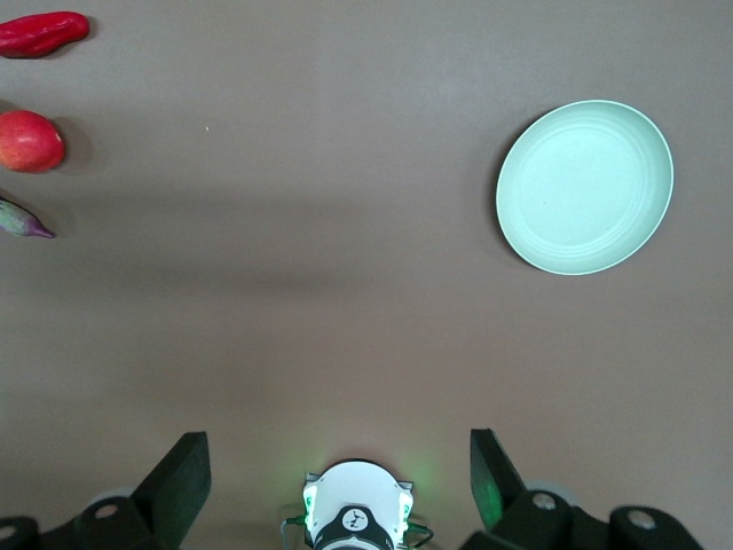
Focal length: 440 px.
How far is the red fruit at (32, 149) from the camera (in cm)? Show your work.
True size ≈ 7.4 cm
Edge pixels: (32, 112), (32, 172)
Apparent size = 172 - 112 = 60 px
Depth = focal length * true size / apparent size = 440 * 7.4 / 60 = 54.3 cm
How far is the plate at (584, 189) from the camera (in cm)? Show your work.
True size ≈ 23.0 cm
Edge pixels: (518, 254), (651, 121)
Apparent size = sqrt((651 - 518)^2 + (254 - 121)^2) = 188 px
Depth = focal length * true size / apparent size = 440 * 23.0 / 188 = 53.8 cm
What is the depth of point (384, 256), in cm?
63.4
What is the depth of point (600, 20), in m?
0.530
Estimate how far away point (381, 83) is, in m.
0.562
